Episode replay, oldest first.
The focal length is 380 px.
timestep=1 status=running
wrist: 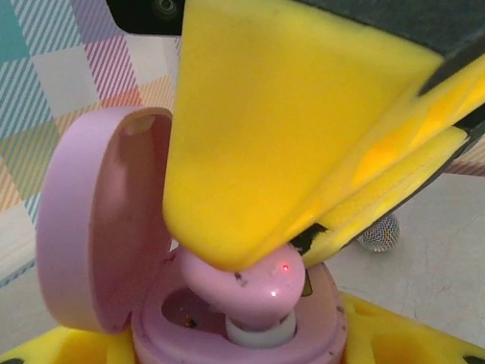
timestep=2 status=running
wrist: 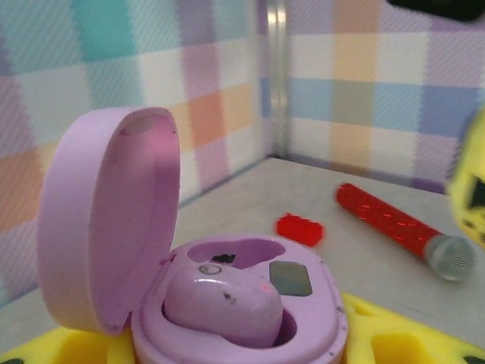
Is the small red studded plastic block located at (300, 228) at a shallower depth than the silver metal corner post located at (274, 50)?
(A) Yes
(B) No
A
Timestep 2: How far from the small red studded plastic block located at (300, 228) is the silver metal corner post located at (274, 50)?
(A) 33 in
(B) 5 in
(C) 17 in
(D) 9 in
C
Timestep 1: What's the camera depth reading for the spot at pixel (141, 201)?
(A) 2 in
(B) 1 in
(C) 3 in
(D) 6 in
C
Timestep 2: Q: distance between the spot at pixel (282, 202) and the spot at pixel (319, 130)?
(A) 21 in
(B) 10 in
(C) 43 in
B
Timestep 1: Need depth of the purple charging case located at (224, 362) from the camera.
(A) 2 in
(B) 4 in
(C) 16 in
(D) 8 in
A
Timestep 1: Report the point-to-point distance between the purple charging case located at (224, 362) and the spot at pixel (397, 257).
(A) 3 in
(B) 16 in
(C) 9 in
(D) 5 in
B
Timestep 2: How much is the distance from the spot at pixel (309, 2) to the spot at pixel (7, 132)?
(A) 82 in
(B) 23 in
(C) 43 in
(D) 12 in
B
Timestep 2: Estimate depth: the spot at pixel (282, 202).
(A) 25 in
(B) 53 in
A
